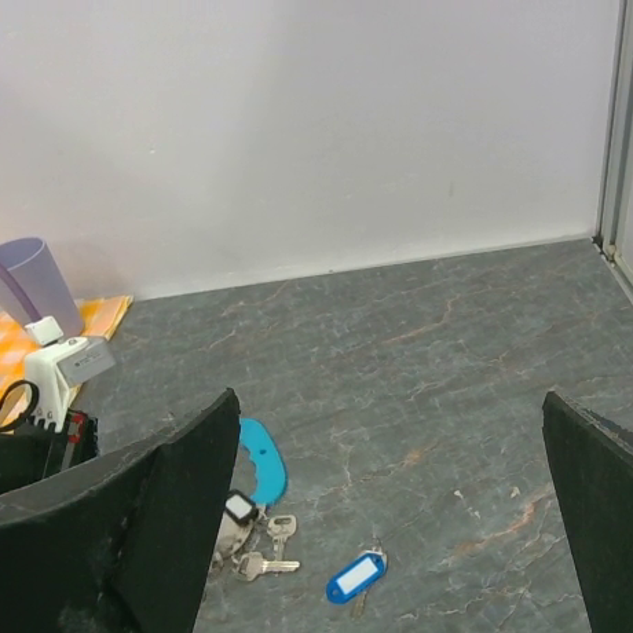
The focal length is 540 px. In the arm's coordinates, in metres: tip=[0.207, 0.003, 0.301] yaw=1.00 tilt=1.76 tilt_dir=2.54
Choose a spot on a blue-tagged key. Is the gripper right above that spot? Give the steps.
Blue-tagged key: at (363, 571)
Where the gripper would land: below the picture
Offset right in the picture ≈ -0.065 m
Offset up in the picture ≈ 0.105 m
Picture right, in the arm's axes = (cos(yaw), sin(yaw)) = (cos(1.00), sin(1.00)) = (0.540, 0.841)
Picture up, in the arm's axes = (-sin(yaw), cos(yaw)) = (-0.841, 0.540)
Move = offset right * picture right + offset up * picture up = -0.065 * (0.540, 0.841) + 0.105 * (-0.841, 0.540) = (-0.123, 0.002) m
Target = tip + move = (0.207, 0.003) + (-0.123, 0.002) = (0.084, 0.005) m
Distance to move = sqrt((-0.123)^2 + 0.002^2) = 0.123 m
Lined up (within 0.02 m)? 0.123 >= 0.02, so no
